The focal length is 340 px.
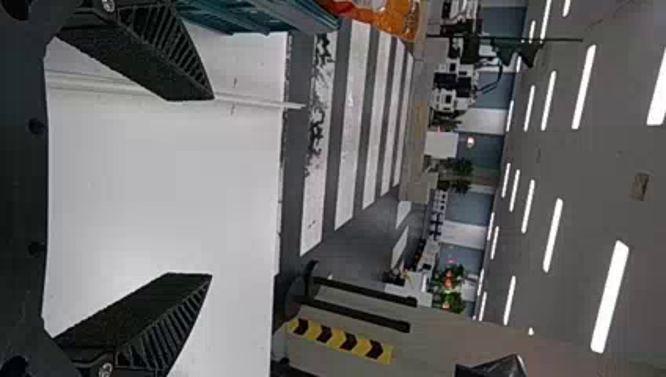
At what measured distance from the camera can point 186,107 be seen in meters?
0.400

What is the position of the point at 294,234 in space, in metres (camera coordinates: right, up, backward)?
(-0.281, -0.349, -2.479)

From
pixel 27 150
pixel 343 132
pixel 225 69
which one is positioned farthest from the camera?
pixel 343 132

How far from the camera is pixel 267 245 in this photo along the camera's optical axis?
623 mm

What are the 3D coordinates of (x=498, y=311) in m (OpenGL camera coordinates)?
(4.426, -3.347, -9.053)

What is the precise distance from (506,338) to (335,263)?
162.4cm

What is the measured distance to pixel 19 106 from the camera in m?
0.122

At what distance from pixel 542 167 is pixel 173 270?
8.035 metres

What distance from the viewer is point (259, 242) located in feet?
1.949

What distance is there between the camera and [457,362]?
90.05 inches

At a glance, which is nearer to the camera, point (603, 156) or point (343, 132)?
point (343, 132)

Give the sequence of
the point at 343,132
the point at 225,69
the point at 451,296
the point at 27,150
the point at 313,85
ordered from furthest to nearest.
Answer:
the point at 451,296 > the point at 343,132 > the point at 313,85 > the point at 225,69 > the point at 27,150

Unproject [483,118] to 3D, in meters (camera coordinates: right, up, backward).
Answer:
(5.938, 2.713, -13.460)

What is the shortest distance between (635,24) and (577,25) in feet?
8.138

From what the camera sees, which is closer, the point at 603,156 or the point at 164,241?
the point at 164,241

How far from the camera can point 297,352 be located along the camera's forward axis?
8.345ft

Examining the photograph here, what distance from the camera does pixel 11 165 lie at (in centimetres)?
12.0

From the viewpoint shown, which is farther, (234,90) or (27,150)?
(234,90)

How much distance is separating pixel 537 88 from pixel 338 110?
795.8 centimetres

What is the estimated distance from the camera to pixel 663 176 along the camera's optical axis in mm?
2887

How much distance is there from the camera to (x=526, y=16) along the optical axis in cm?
1147.7

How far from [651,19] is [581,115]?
1807 mm

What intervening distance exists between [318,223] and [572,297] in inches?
147.72
